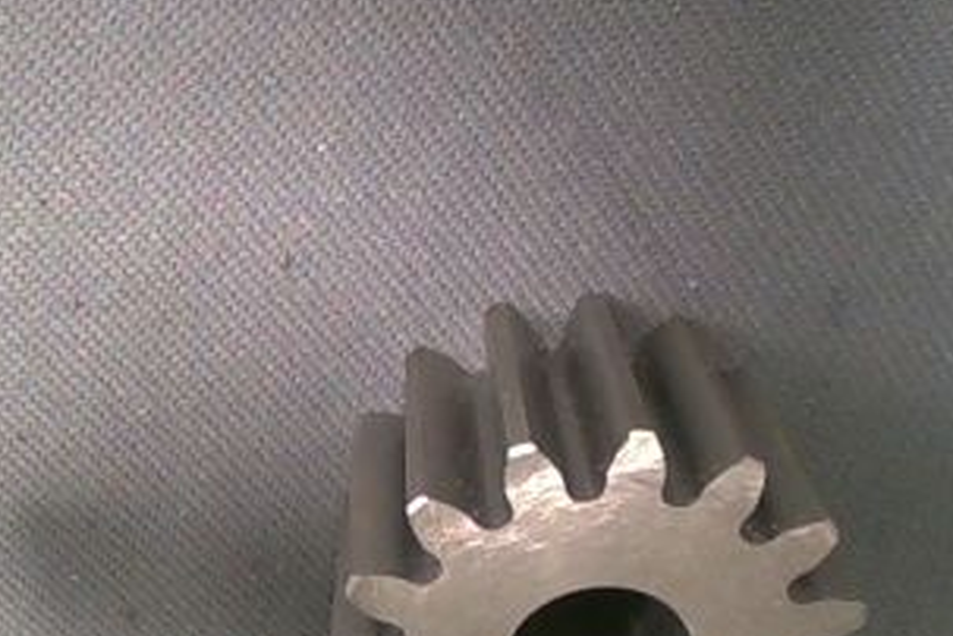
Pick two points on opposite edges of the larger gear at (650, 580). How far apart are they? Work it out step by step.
True span: about 4.1 cm
Edges: (345, 545), (861, 605)
Span in the image = sqrt((861 - 345)^2 + (605 - 545)^2) = 519 px
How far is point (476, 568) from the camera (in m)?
0.092
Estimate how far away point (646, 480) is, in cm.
8.9
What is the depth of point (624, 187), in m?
0.107
